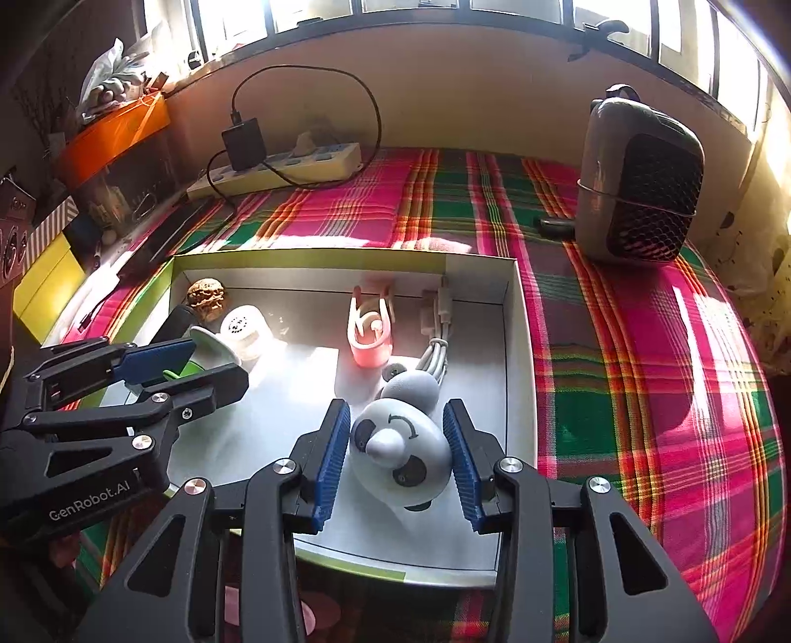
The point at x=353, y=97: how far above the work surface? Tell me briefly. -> It's 85 mm up.
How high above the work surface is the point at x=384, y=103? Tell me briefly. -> It's 71 mm up.
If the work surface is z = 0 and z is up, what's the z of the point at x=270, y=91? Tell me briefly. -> It's 122 mm up.
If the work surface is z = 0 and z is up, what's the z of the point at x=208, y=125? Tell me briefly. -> Its height is 97 mm.
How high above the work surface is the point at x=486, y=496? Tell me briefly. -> It's 49 mm up.
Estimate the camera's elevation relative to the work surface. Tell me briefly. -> It's 133 mm up.
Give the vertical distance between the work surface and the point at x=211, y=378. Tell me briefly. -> It's 36 mm up.
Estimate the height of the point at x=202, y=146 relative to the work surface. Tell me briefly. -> Its height is 59 mm.
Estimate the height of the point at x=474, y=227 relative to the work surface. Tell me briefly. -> It's 0 mm up.
